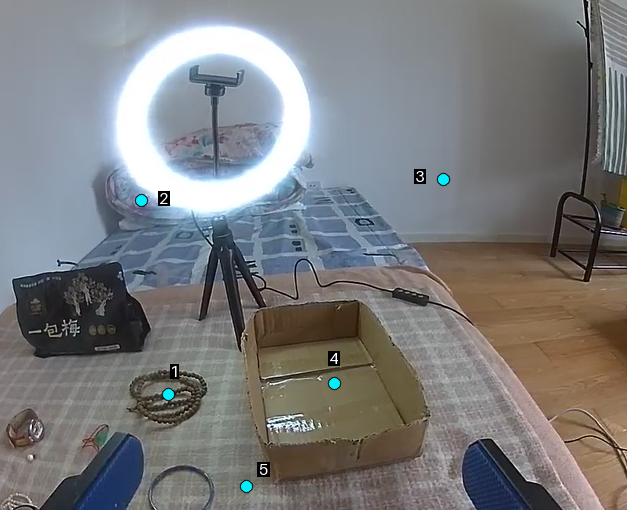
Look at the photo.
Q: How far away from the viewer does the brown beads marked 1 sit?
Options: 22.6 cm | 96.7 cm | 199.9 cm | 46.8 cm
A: 46.8 cm
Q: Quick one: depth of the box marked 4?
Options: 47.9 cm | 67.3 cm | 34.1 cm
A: 47.9 cm
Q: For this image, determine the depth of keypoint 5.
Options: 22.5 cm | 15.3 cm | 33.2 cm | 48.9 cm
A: 33.2 cm
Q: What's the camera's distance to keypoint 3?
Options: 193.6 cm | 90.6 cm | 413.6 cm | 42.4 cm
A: 193.6 cm
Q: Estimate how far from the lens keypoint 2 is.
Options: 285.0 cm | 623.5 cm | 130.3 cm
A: 130.3 cm
